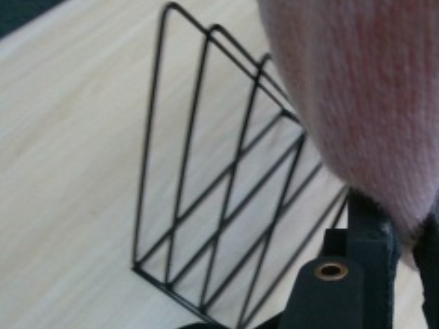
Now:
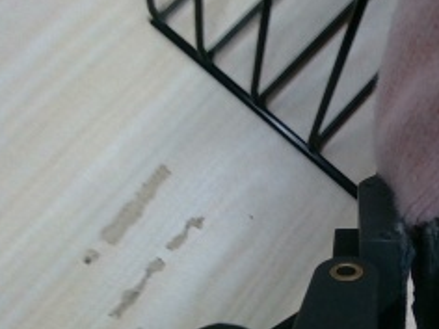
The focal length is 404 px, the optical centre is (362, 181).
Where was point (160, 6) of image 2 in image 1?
[141, 253]
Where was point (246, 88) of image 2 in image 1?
[195, 302]
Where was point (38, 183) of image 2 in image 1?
out of view
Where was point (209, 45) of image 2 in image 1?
[172, 276]
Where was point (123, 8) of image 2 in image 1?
[112, 260]
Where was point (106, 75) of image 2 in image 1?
[101, 305]
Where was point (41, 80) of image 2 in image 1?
[55, 315]
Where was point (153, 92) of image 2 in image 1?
[133, 312]
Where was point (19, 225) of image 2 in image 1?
out of view
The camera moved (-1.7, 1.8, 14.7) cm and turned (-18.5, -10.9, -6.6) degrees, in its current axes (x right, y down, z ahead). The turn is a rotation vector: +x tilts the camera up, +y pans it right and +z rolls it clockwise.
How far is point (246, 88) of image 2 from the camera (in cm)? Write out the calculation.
Match in image 1: (195, 302)
Lens distortion: small
Without the rotation = (195, 302) rotated by (18.5, 10.9, 6.6) degrees = (280, 151)
Shift in y = 151 − 88 = 63 px
Pixels from centre = 151 − 181 = -30 px
Depth = (focal length × move down − pixels from centre × move ahead) / shift = (404 × 1.8 − (-30) × 14.7) / 63 = (727.2 − (-441)) / 63 = 1168.2 / 63 = 18.5 cm
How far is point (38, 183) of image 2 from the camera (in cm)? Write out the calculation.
Match in image 1: out of view, so can't triangulate
Depth ≈ 16.9 cm
